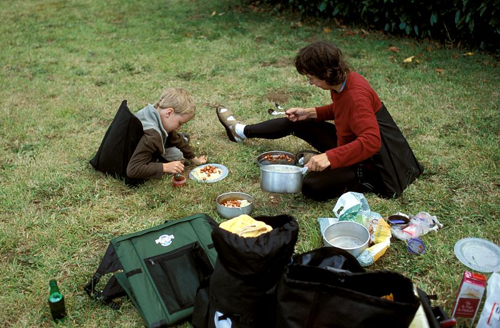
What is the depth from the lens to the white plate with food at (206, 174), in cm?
406.2
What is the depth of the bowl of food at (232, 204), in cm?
352.7
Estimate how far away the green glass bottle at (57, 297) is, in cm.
257.4
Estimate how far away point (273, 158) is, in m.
4.188
